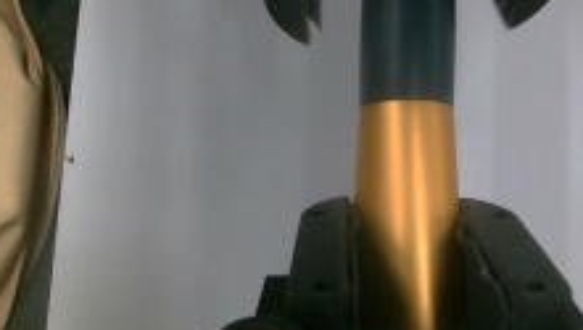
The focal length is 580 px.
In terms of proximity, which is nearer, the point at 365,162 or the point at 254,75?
the point at 365,162

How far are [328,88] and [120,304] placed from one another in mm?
87

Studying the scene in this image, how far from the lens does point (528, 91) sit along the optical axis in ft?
0.517

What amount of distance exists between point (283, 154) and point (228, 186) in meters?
0.018

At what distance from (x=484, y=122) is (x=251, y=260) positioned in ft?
0.251

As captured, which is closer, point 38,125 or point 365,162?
point 365,162

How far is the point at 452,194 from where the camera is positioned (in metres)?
0.082

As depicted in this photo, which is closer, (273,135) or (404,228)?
(404,228)

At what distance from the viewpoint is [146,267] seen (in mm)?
169

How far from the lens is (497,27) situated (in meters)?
0.161

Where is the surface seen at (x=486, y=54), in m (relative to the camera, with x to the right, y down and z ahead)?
(0.056, -0.031, 0.161)

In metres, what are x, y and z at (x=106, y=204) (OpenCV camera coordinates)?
(-0.053, 0.012, 0.172)

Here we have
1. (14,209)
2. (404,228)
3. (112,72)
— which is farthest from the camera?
(14,209)

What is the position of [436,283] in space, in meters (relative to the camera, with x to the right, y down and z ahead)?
(0.021, 0.017, 0.079)

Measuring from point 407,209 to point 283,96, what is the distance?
9.4 cm

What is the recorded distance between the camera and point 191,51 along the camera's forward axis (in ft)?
0.569

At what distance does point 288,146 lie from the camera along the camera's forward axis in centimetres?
16.6

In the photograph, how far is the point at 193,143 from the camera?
0.170 metres

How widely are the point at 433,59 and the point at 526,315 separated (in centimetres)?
3.8

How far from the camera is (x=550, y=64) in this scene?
0.157 m

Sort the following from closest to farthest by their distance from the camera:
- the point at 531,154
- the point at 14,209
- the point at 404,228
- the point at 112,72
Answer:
the point at 404,228
the point at 531,154
the point at 112,72
the point at 14,209

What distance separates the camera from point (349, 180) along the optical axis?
0.534ft

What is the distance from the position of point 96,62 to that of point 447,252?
13.1 centimetres
